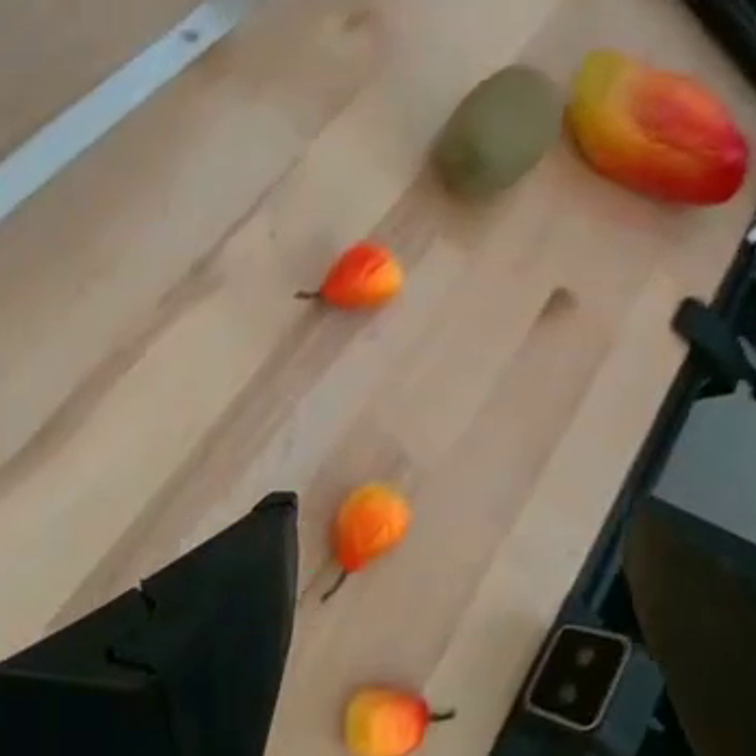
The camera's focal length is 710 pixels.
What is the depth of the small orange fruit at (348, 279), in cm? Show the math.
True size ~ 2.5 cm
Endpoints: (335, 263), (373, 308)
Size in pixels = sqrt((373 - 335)**2 + (308 - 263)**2) = 59 px
Depth = focal length * true size / size in pixels = 710 * 2.5 / 59 = 30.1 cm
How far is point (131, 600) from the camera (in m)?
0.07
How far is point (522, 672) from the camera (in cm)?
32.2
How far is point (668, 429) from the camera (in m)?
0.39
